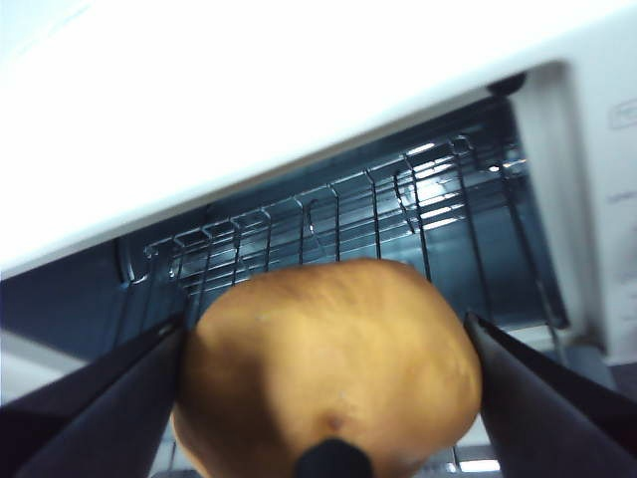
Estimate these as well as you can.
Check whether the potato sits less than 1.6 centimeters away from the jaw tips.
no
